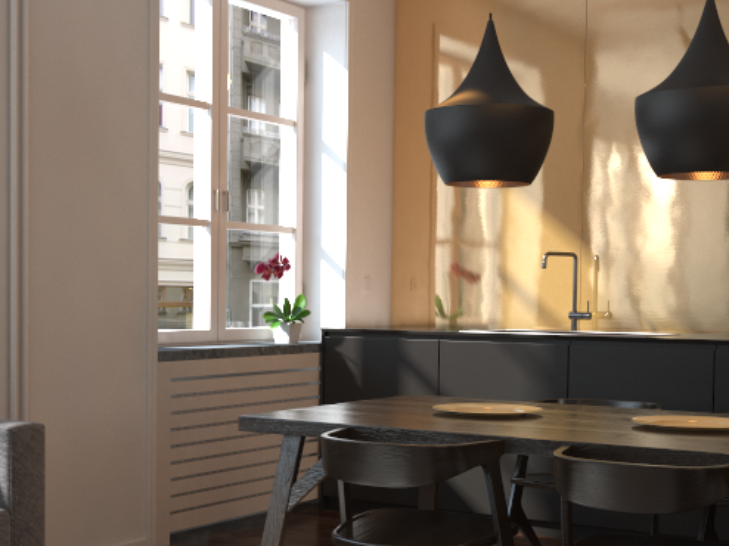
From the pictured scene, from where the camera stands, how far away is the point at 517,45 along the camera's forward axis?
657cm

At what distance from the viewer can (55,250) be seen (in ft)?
15.8

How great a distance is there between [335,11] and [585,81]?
127 cm

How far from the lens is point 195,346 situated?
19.0 ft

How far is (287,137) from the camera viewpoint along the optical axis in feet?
93.9

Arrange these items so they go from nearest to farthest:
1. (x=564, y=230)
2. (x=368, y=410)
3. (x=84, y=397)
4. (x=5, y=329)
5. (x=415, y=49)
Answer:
(x=368, y=410) < (x=5, y=329) < (x=84, y=397) < (x=564, y=230) < (x=415, y=49)

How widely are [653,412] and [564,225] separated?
7.27 feet

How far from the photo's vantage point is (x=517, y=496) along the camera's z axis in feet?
15.5

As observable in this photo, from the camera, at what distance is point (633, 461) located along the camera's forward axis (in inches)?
131

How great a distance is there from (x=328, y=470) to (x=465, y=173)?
109cm

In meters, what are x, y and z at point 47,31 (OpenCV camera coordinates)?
(-1.15, -0.87, 4.78)

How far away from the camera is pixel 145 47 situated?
17.2 feet

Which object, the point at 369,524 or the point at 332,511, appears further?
the point at 332,511

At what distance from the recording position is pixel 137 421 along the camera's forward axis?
17.0 feet

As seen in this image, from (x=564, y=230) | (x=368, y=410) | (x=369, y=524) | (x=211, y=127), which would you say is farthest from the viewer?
(x=564, y=230)

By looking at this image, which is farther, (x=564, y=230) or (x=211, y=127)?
(x=564, y=230)

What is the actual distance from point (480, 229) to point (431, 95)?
75cm

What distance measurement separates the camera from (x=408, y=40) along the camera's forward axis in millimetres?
6892

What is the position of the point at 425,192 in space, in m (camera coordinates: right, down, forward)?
(0.32, -0.41, 6.82)

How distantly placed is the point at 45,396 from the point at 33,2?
142 centimetres

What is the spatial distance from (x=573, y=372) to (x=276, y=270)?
145 cm

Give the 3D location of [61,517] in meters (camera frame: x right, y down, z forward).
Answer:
(-1.14, 0.92, 4.82)
